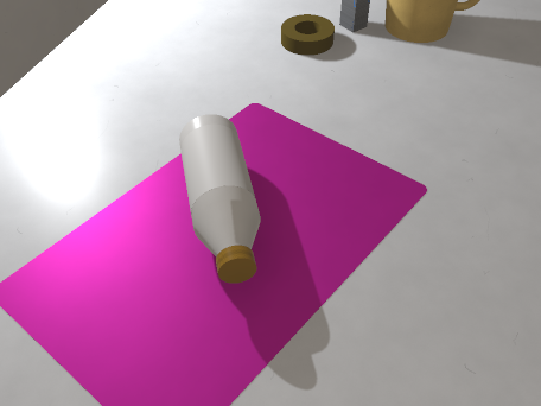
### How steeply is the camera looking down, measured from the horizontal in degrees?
46

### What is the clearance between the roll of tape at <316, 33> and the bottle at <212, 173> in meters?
0.197

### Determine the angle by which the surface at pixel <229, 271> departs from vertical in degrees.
0

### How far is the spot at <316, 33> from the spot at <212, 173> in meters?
0.306

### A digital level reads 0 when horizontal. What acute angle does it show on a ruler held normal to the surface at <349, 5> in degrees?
1

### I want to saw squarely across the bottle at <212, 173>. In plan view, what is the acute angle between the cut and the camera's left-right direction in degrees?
12

